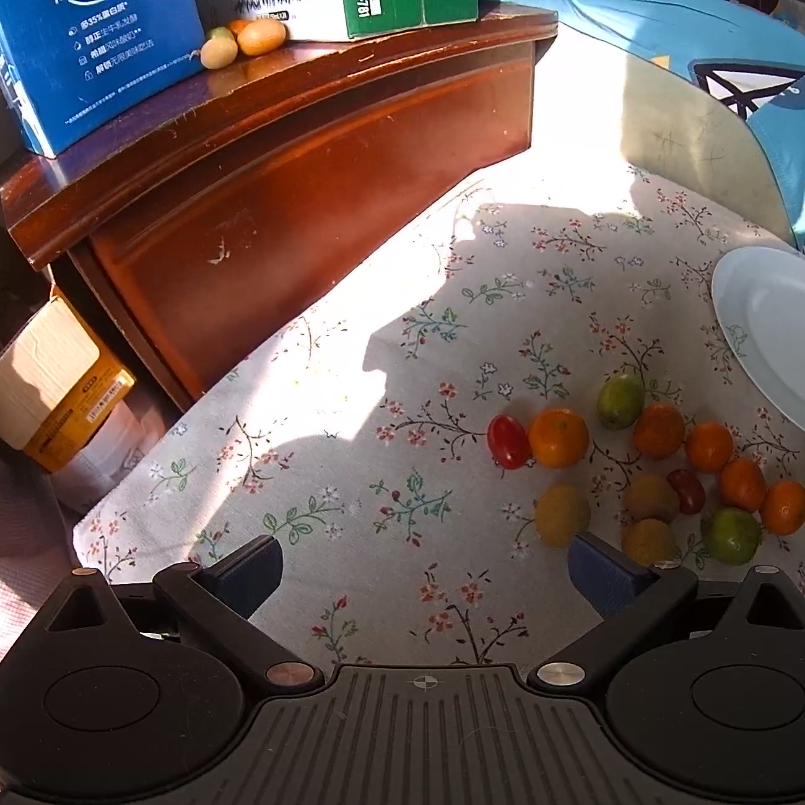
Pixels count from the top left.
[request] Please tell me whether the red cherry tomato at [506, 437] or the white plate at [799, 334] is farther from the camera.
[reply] white plate
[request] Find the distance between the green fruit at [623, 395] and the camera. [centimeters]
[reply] 24.1
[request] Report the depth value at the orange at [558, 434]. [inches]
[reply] 9.0
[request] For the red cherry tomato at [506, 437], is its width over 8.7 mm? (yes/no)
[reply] Yes
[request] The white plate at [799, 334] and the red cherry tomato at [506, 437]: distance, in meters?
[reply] 0.271
